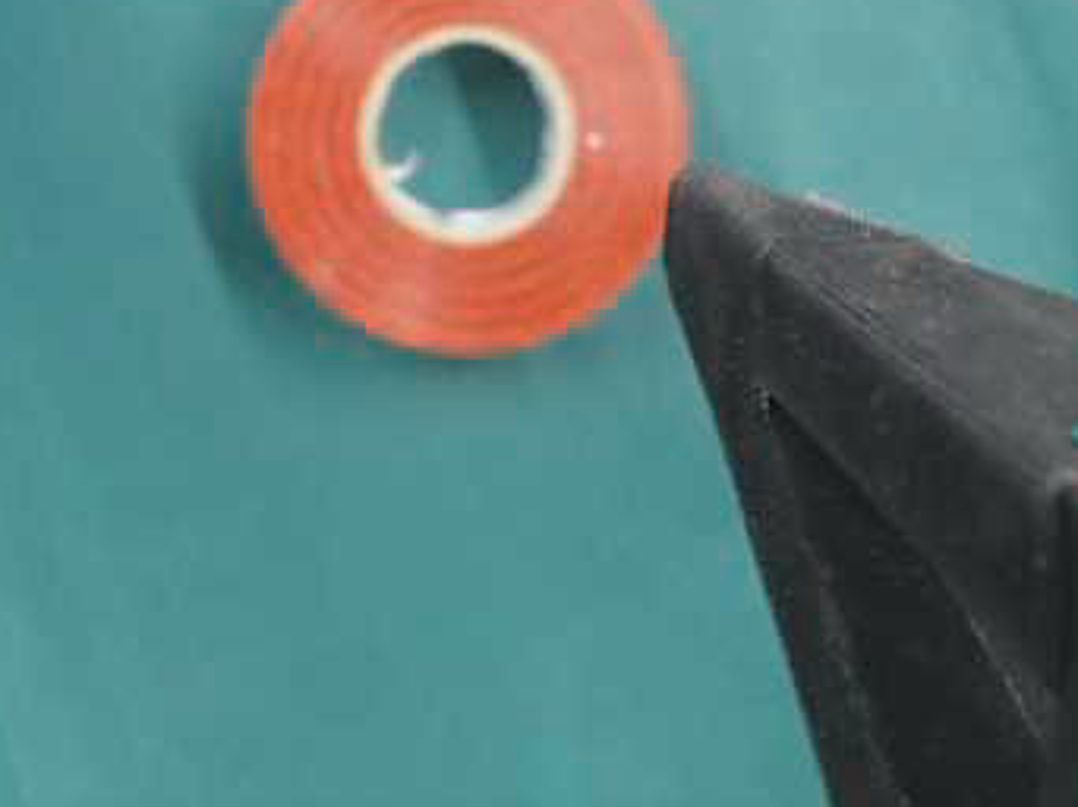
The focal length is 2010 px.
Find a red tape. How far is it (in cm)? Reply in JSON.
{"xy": [474, 282], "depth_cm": 34.7}
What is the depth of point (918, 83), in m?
0.363
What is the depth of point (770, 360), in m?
0.141
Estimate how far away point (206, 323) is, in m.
0.366
